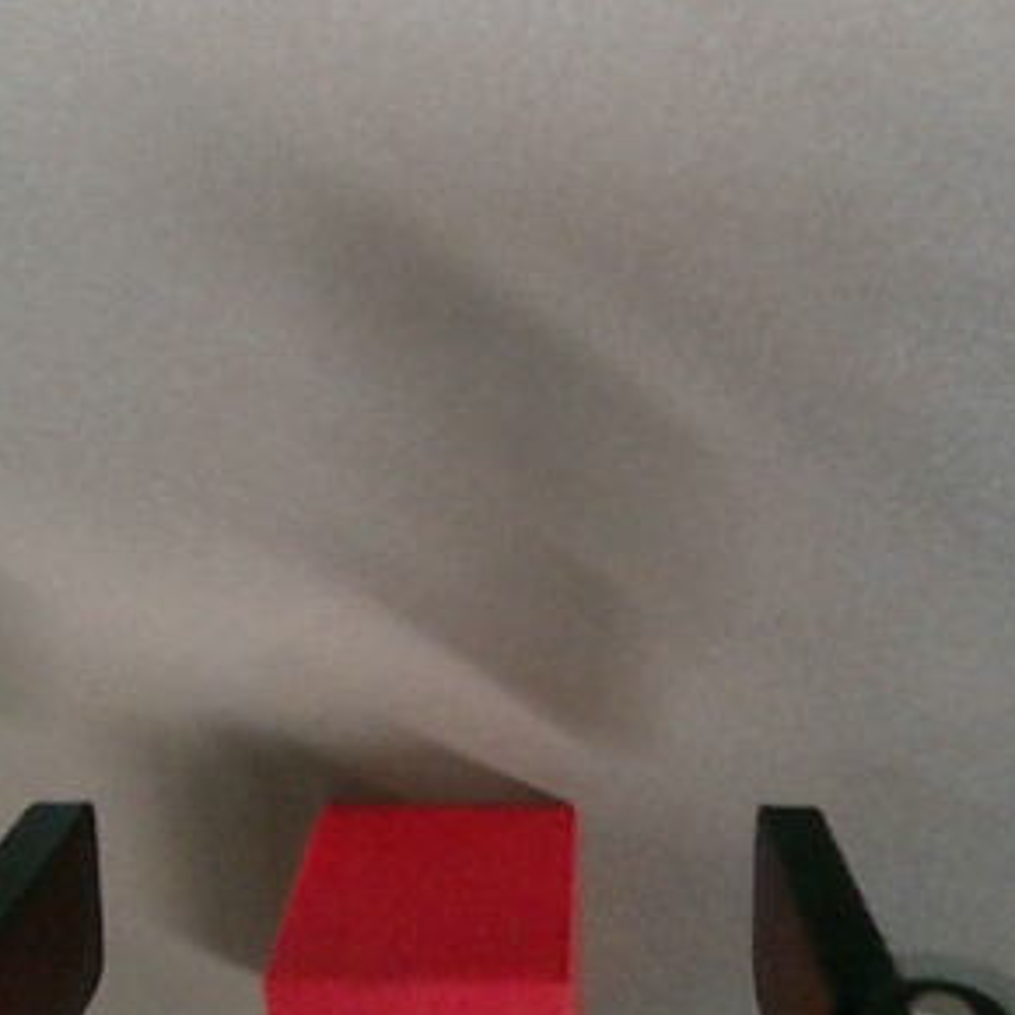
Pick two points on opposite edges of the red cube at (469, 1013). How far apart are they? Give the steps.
Real span ≈ 3.2 cm
Opposite edges: (267, 1013), (579, 1013)
Span in pixels = 579 − 267 = 312 px
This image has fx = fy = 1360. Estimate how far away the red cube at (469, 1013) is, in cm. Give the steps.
Distance from the camera = focal length × real span ÷ span in pixels = 1360 × 3.2 ÷ 312 = 13.9 cm
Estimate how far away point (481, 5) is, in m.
0.135
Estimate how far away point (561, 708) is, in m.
0.156
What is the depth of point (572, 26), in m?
0.135
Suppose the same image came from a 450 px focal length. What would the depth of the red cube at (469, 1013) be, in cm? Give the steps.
Distance from the camera = focal length × real span ÷ span in pixels = 450 × 3.2 ÷ 312 = 4.6 cm
